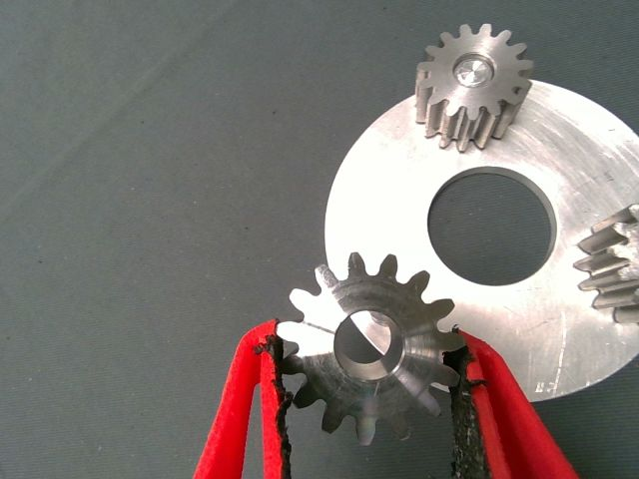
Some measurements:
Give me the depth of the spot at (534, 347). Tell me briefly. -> About 5.6 in from the camera.
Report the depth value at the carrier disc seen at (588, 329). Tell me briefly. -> Looks like 5.6 in.
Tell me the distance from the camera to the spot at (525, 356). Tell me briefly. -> Roughly 5.6 in from the viewpoint.
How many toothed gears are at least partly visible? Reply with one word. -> Three
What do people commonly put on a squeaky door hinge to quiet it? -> Oil or lubricant
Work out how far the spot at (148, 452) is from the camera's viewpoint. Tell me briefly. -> Around 6.5 in.
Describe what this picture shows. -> Red gripper fingers hold a silver gear over a dark surface, near a round metal plate with other gears on it.
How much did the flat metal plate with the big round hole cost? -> The photo can't tell me what the plate cost.
